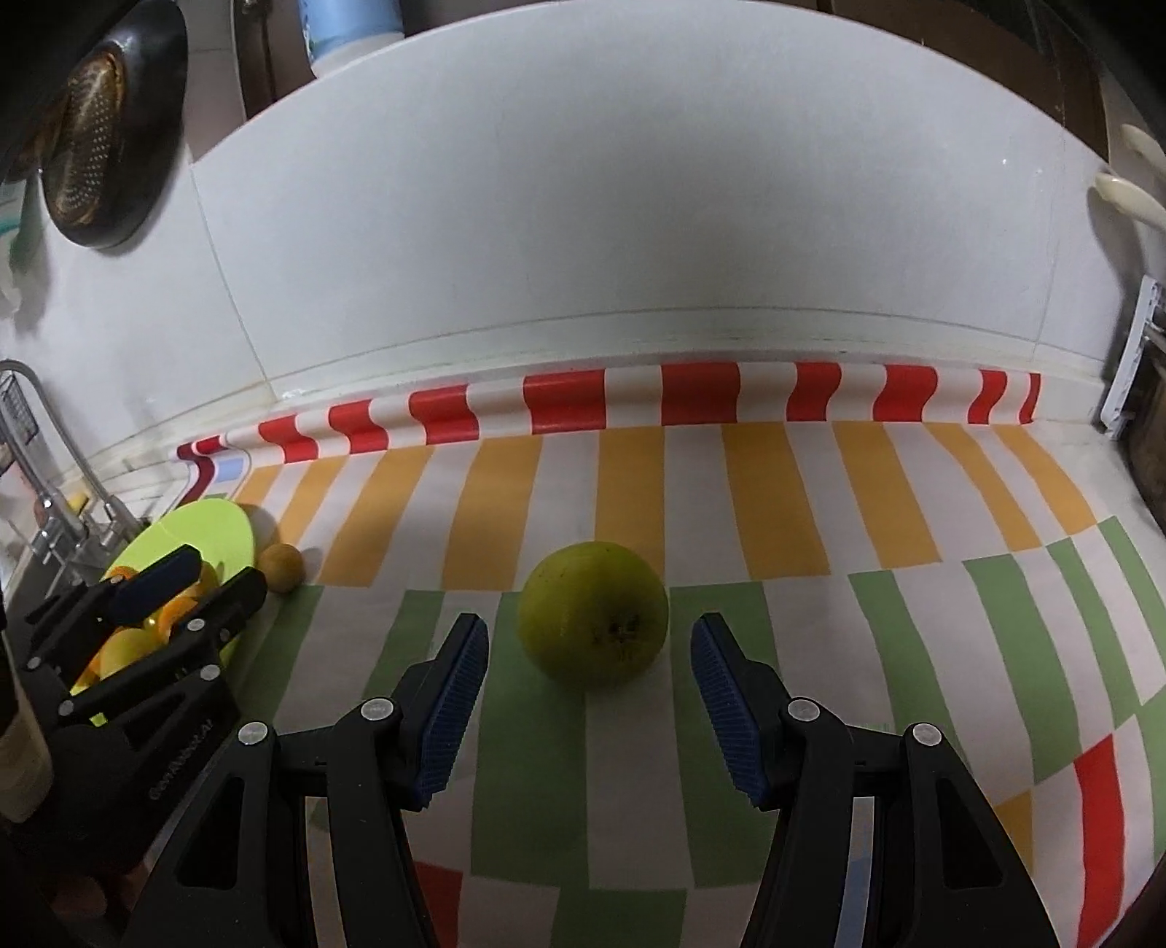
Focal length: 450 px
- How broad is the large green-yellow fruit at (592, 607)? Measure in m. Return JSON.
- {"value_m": 0.047}
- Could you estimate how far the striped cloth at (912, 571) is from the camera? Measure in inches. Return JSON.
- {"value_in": 6.4}
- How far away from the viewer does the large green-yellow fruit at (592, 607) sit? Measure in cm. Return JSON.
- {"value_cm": 12.8}
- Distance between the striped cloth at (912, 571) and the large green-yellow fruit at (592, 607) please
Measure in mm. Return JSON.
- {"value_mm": 148}
